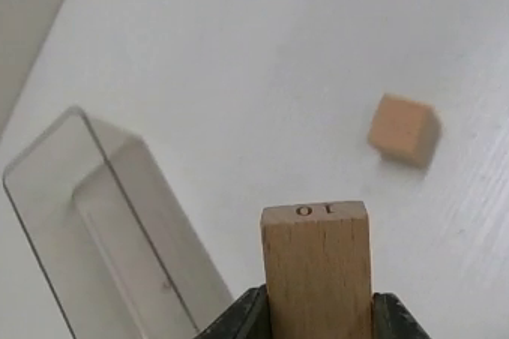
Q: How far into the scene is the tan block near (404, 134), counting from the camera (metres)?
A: I'd say 0.331 m.
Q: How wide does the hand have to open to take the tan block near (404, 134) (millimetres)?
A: It's about 40 mm across.
